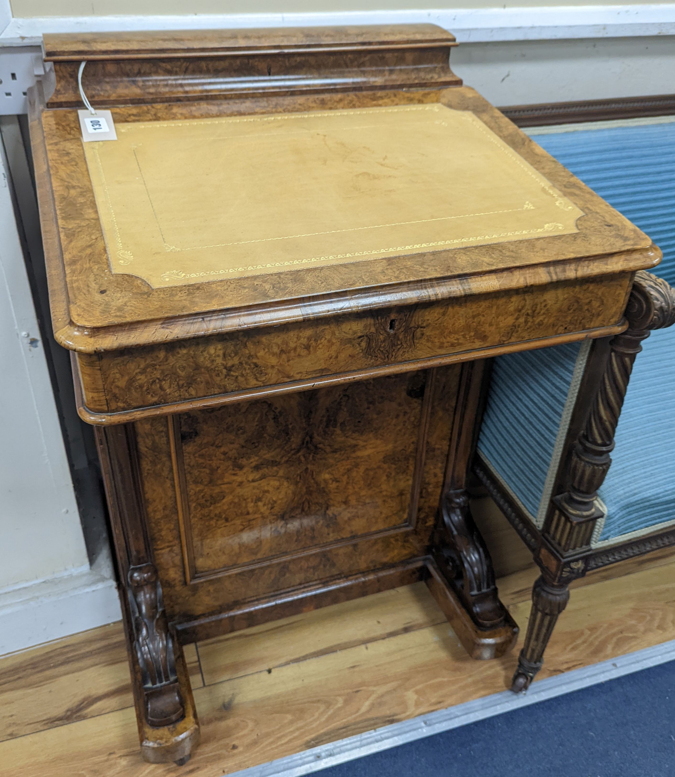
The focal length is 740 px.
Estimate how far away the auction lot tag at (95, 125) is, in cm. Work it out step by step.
Edge pixels: (80, 126), (114, 126)
Real size ~ 5.4 cm
Size in pixels = 114 - 80 = 34 px
Distance = focal length * real size / size in pixels = 740 * 5.4 / 34 = 117.5 cm
